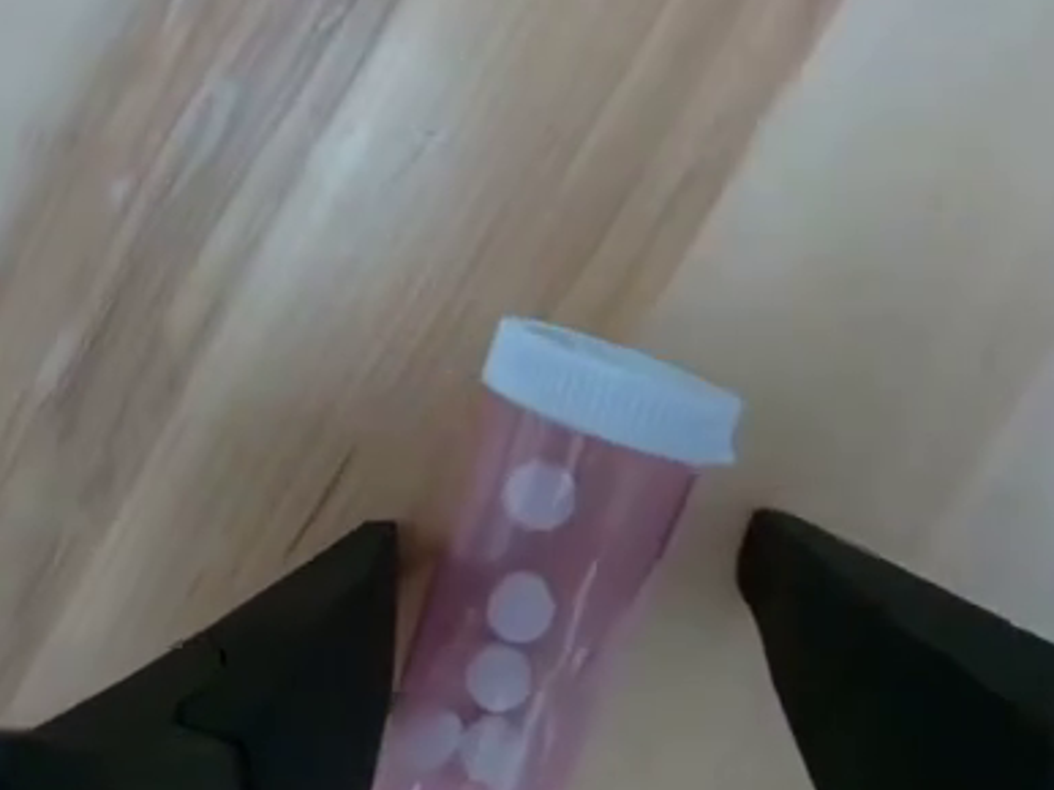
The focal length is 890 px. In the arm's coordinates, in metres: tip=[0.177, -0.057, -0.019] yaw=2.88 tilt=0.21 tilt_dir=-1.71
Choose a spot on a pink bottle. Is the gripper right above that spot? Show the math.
Pink bottle: pixel (605, 426)
Where the gripper would land: (578, 560)
Error right in the picture ≈ 0.001 m
Error up in the picture ≈ 0.020 m
Picture right, in the arm's axes = (cos(yaw), sin(yaw)) = (cos(2.88), sin(2.88)) = (-0.966, 0.259)
Picture up, in the arm's axes = (-sin(yaw), cos(yaw)) = (-0.259, -0.966)
Move = error right × picture right + error up × picture up = 0.001 × (-0.966, 0.259) + 0.020 × (-0.259, -0.966) = (-0.006, -0.019) m
Target = tip + move = (0.177, -0.057) + (-0.006, -0.019) = (0.171, -0.076) m
Length of the move = √((-0.006)² + (-0.019)²) = 0.01992 m
Lined up (within 0.02 m)? 0.01992 < 0.02, so yes
